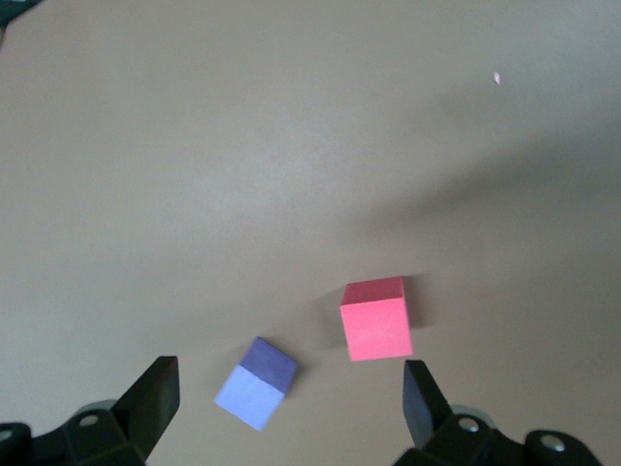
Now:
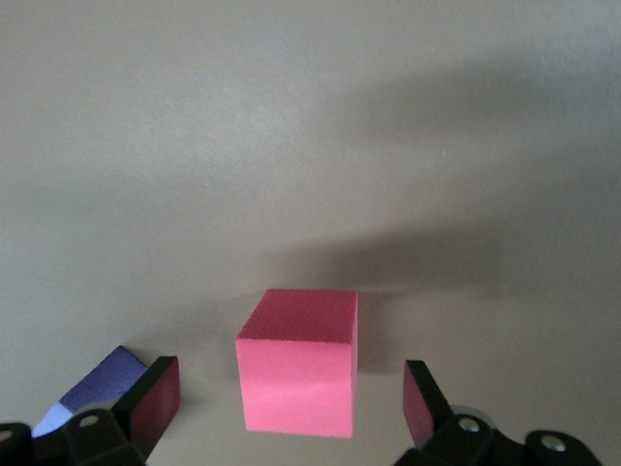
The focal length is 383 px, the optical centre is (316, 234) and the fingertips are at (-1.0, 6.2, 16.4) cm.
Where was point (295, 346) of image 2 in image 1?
[373, 304]
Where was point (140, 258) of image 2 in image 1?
[267, 277]
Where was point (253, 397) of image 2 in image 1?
[353, 339]
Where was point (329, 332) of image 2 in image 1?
[389, 294]
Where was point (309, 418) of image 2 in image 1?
[386, 346]
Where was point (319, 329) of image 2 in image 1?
[384, 294]
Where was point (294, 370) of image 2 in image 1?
[374, 318]
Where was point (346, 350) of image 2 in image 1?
[400, 301]
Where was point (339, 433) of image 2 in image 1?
[404, 353]
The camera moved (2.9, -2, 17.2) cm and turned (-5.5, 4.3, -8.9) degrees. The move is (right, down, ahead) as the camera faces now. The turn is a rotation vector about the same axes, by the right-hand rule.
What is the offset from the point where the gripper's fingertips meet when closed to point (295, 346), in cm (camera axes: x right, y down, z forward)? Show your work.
Match in image 1: (373, 304)
Lens distortion: small
With the camera's turn undone = (373, 304) rotated by (5.5, -4.3, 8.9) degrees = (335, 272)
Shift in y = 272 - 346 = -74 px
Pixels from centre = 272 - 234 = 38 px
Depth = (focal length * move down - pixels from centre * move ahead) / shift = (383 * (-2) - 38 * 17.2) / (-74) = (-766 - 653.6) / (-74) = -1419.6 / (-74) = 19.2 cm
Right of the camera = (x - centre x) * depth / focal length = (295 - 316) * 19.2 / 383 = -1.1 cm
Down from the camera = (y - centre y) * depth / focal length = (346 - 234) * 19.2 / 383 = 5.6 cm
From the fingertips = (right, down, depth) - fingertips = (-1.1, 5.6, 19.2) - (-1.0, 6.2, 16.4) = (-0.1, -0.6, 2.8) cm
Between the fingers? no
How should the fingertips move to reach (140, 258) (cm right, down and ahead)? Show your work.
Match in image 1: (267, 277)
Lens distortion: small
With the camera's turn undone = (267, 277) rotated by (5.5, -4.3, 8.9) degrees = (235, 230)
Shift in x = 235 - 140 = 95 px
Pixels from centre = 235 - 316 = -81 px
Depth = (focal length * move right - pixels from centre * move ahead) / shift = (383 * 2.9 - (-81) * 17.2) / 95 = (1110.7 - (-1393.2)) / 95 = 2503.9 / 95 = 26.4 cm
Right of the camera = (x - centre x) * depth / focal length = (140 - 316) * 26.4 / 383 = -12.1 cm
Down from the camera = (y - centre y) * depth / focal length = (258 - 234) * 26.4 / 383 = 1.7 cm
From the fingertips = (right, down, depth) - fingertips = (-12.1, 1.7, 26.4) - (-1.0, 6.2, 16.4) = (-11.1, -4.5, 10.0) cm
Between the fingers? no
